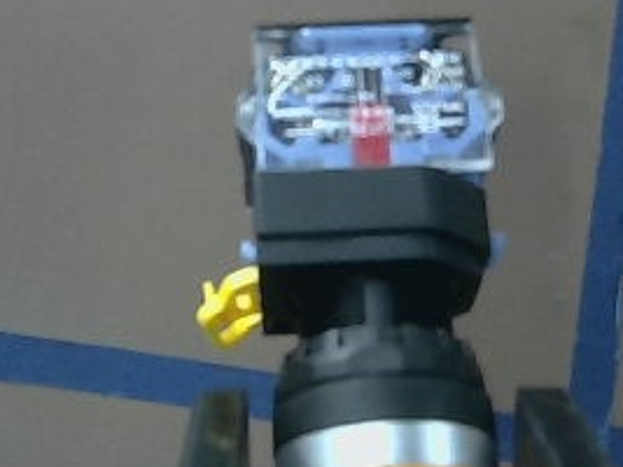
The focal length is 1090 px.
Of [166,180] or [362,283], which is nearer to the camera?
[362,283]

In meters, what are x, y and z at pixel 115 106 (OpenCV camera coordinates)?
(-0.042, -0.027, 0.233)

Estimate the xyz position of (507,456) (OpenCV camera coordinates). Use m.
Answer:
(0.040, 0.046, 0.227)

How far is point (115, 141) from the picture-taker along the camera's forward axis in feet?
0.761

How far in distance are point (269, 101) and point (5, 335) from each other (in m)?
0.103

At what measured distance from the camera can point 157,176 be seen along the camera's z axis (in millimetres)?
231

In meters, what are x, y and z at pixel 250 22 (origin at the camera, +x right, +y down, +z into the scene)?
(-0.013, -0.046, 0.236)

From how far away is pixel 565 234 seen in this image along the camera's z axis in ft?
0.767

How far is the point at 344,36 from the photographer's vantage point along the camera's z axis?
15.6 cm

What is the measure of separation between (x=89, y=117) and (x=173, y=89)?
0.062 ft

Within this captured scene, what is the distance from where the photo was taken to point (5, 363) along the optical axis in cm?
22.5

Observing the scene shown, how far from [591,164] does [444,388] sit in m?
0.117

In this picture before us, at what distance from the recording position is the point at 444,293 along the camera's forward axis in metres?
0.144

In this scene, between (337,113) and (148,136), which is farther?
(148,136)

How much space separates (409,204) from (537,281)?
9.9 centimetres

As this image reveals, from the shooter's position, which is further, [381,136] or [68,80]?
[68,80]

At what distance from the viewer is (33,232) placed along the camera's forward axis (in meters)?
0.229

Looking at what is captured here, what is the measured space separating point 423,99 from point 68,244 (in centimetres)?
10.5

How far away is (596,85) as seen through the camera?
0.780 ft

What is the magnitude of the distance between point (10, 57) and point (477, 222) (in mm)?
129

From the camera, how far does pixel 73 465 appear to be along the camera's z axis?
224mm
